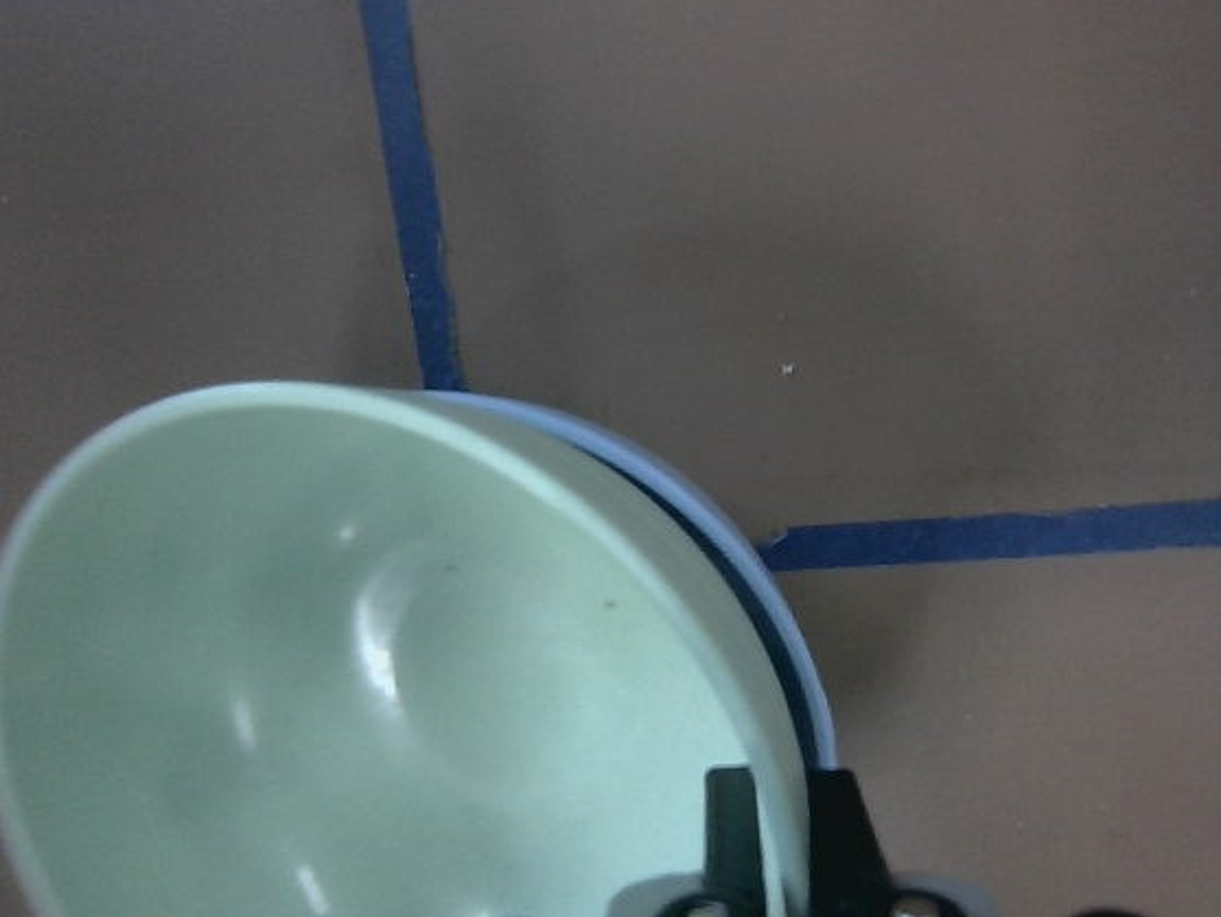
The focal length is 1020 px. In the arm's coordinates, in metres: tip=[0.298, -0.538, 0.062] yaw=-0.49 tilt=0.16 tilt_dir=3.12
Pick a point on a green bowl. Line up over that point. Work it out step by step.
Green bowl: at (373, 683)
Where the gripper would land: (794, 722)
Error right in the image ≈ -0.086 m
Error up in the image ≈ 0.005 m
Image right, in the arm's axes = (cos(yaw), sin(yaw)) = (cos(-0.49), sin(-0.49)) = (0.882, -0.471)
Image up, in the arm's axes = (-sin(yaw), cos(yaw)) = (0.471, 0.882)
Move = error right × image right + error up × image up = -0.086 × (0.882, -0.471) + 0.005 × (0.471, 0.882) = (-0.073, 0.045) m
Goal = tip + move = (0.298, -0.538) + (-0.073, 0.045) = (0.225, -0.493) m
Distance to move = √((-0.073)² + 0.045²) = 0.086 m
Lined up before the move (within 0.02 m)? 0.086 ≥ 0.02, so no
